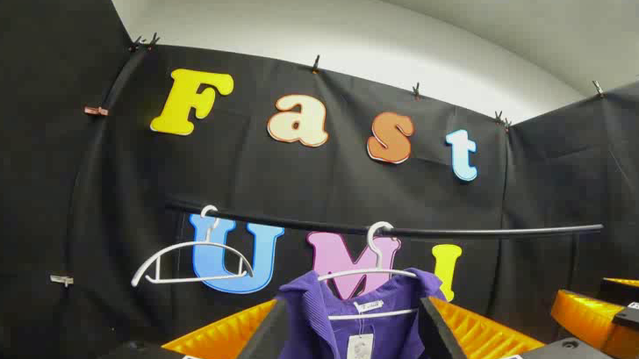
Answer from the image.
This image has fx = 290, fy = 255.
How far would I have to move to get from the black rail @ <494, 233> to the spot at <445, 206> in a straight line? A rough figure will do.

~73 centimeters

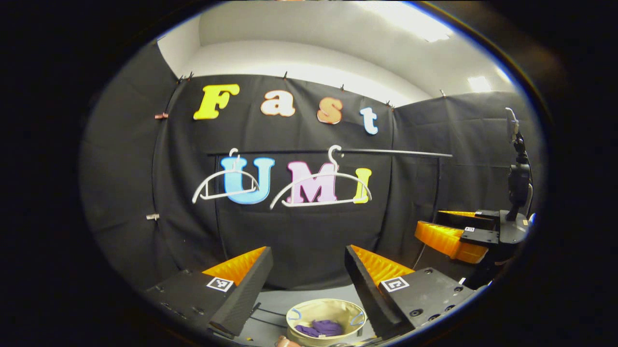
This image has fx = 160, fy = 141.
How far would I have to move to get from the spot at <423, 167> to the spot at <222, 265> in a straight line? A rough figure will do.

~127 centimeters

